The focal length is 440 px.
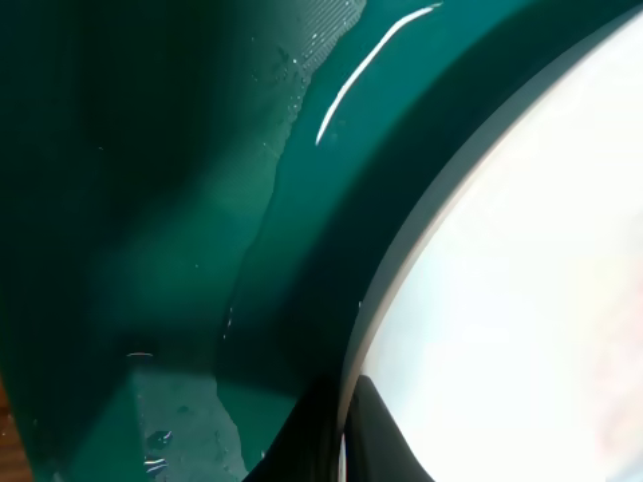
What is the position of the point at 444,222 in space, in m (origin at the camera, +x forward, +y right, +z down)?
(0.087, 0.025, -0.004)

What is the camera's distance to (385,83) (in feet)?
0.250

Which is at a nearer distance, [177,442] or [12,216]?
[12,216]

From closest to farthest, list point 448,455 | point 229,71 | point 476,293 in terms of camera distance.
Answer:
1. point 229,71
2. point 476,293
3. point 448,455

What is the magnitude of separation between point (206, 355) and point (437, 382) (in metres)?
0.056

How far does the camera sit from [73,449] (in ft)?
0.309

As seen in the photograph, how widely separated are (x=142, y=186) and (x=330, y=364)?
2.16 inches

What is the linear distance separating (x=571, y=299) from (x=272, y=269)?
76mm

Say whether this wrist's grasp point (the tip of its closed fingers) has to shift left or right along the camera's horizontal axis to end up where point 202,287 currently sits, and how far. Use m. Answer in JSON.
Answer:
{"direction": "left", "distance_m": 0.026}

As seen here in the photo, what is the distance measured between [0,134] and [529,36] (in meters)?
0.090

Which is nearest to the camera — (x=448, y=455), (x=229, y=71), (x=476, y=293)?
(x=229, y=71)

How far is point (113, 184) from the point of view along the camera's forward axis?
0.239 feet

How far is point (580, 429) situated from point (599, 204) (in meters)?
0.078

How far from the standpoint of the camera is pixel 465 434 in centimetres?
11.8

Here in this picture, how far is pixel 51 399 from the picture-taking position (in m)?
0.088

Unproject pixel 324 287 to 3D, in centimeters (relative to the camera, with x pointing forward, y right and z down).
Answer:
(9.0, 0.1, 1.0)

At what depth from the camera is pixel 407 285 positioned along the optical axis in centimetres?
9.1

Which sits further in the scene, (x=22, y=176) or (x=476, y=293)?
(x=476, y=293)

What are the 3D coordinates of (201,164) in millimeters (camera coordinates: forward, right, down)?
(74, -20, -13)

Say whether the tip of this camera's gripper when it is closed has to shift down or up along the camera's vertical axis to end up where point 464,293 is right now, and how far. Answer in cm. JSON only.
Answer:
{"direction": "up", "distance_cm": 2.2}

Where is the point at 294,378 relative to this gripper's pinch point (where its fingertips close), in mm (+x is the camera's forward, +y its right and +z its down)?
(3, -9, -3)

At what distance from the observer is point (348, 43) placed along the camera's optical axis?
71 mm

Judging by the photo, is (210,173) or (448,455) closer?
(210,173)

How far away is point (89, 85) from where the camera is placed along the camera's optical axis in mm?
66

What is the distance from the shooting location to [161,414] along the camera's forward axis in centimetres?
9.4

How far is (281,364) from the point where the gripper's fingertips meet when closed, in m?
0.014

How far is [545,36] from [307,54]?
45 millimetres
